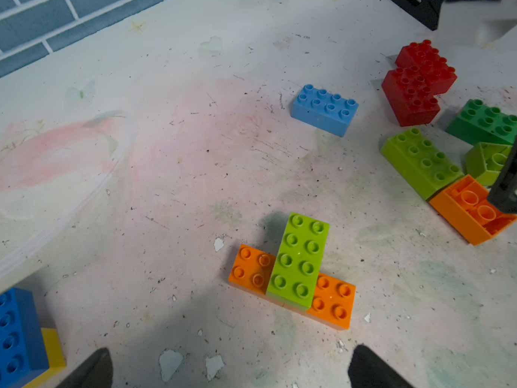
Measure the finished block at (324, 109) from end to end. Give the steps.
True size ≈ 6.1 cm
Edge pixels: (296, 98), (351, 120)
Size in pixels = sqrt((351 - 296)^2 + (120 - 98)^2) = 59 px
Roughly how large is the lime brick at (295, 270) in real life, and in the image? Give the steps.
True size ≈ 6.3 cm
Edge pixels: (287, 304), (310, 218)
Size in pixels = sqrt((310 - 287)^2 + (304 - 218)^2) = 89 px
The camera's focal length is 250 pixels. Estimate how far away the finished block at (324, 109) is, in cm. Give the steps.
Depth = focal length * true size / size in pixels = 250 * 6.1 / 59 = 25.8 cm
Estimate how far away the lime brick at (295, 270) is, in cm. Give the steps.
Depth = focal length * true size / size in pixels = 250 * 6.3 / 89 = 17.7 cm
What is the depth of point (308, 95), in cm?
28.1
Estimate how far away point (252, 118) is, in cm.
29.6
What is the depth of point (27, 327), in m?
0.188
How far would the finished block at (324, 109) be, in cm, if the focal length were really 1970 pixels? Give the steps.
Depth = focal length * true size / size in pixels = 1970 * 6.1 / 59 = 203.7 cm
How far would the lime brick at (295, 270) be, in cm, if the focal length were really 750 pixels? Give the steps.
Depth = focal length * true size / size in pixels = 750 * 6.3 / 89 = 53.1 cm
